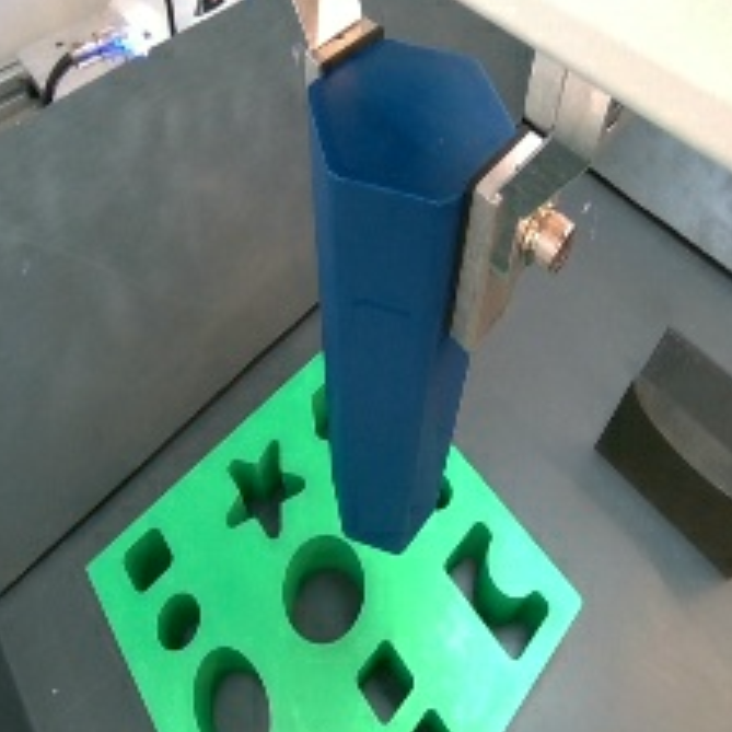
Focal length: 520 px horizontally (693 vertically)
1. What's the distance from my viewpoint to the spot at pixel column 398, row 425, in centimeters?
Close to 16.2 cm.
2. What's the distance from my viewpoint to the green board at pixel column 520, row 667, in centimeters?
Close to 31.0 cm.
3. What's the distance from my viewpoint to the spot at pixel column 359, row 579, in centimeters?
Close to 35.7 cm.
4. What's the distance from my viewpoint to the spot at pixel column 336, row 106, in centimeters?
Close to 12.8 cm.
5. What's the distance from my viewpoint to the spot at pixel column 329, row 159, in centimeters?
Close to 11.7 cm.
